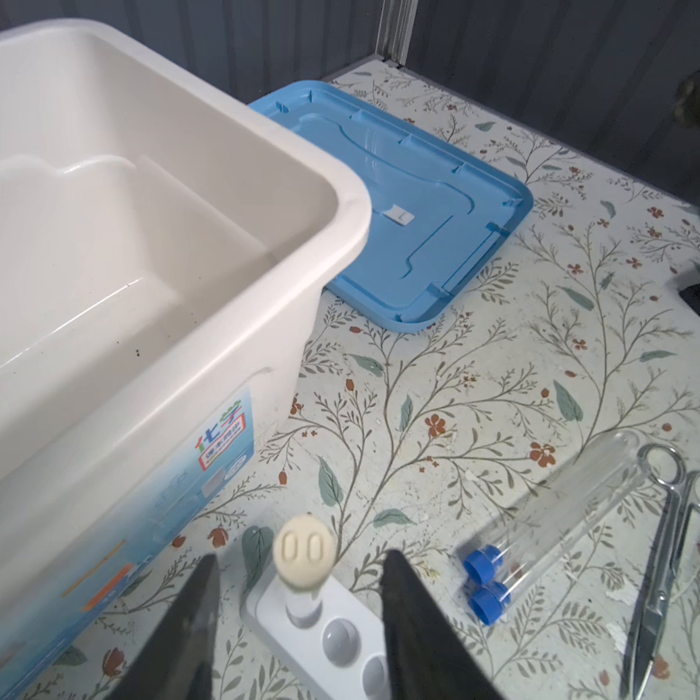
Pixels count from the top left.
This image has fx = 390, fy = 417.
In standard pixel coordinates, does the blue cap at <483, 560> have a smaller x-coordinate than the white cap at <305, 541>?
No
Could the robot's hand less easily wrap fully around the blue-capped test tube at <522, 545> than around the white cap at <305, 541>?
Yes
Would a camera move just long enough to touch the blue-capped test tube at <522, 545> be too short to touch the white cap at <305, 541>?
No
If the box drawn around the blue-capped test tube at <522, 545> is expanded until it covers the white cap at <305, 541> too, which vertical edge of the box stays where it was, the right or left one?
Right
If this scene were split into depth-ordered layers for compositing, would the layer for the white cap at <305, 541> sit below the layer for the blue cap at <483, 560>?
No
